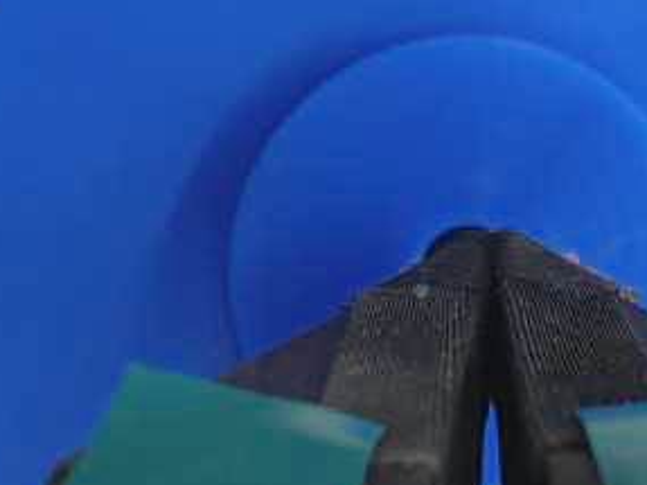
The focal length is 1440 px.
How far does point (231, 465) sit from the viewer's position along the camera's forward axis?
0.08 meters

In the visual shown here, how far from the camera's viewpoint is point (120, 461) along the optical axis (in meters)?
0.08

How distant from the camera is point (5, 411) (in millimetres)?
181

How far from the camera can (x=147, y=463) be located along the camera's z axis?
0.269 ft
